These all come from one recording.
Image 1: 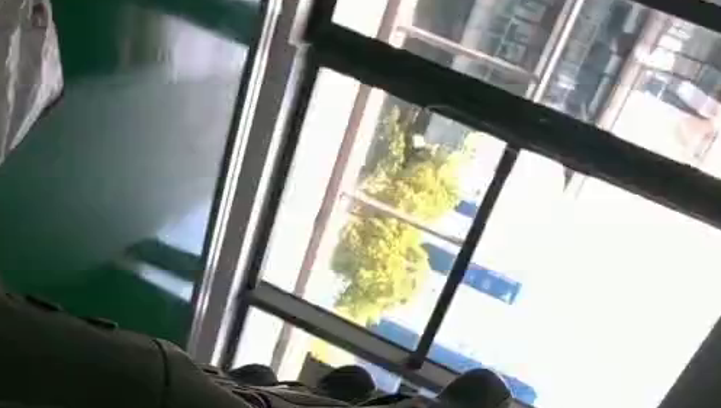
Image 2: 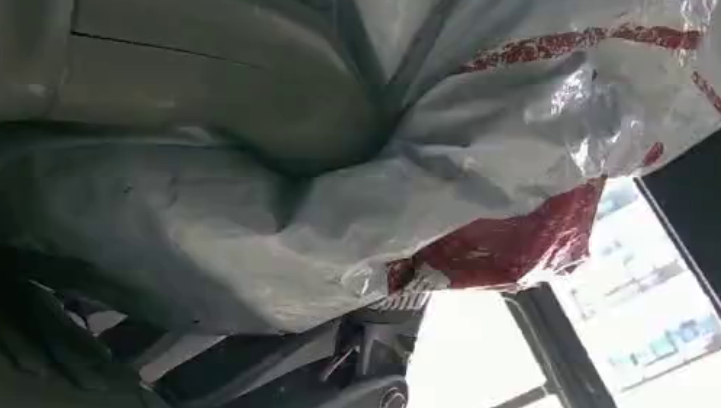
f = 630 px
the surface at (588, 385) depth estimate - 8.8 feet
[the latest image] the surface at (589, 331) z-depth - 8.9 feet
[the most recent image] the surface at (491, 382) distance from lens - 9.4 feet
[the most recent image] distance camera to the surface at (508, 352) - 9.4 feet
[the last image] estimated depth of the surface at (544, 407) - 9.0 feet
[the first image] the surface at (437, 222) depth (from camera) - 10.4 feet
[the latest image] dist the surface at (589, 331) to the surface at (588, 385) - 0.8 feet
